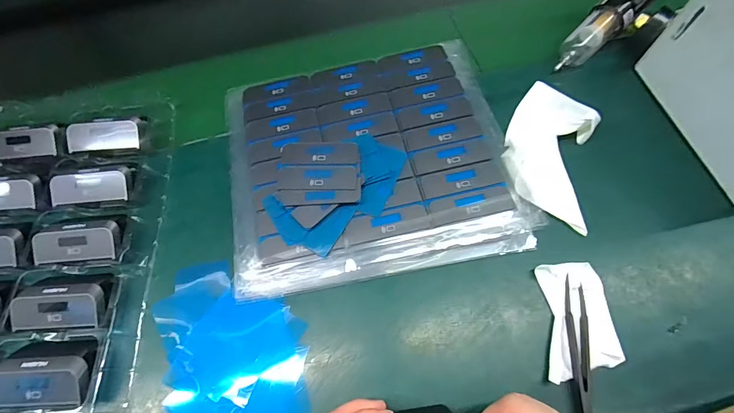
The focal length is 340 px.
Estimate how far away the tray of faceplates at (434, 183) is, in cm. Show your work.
Endpoints: (233, 273), (546, 216)
Actual size ≈ 30.6 cm
Size in pixels = √((546 − 233)² + (273 − 216)²) = 318 px
Distance from the camera = focal length × actual size / size in pixels = 340 × 30.6 / 318 = 32.7 cm
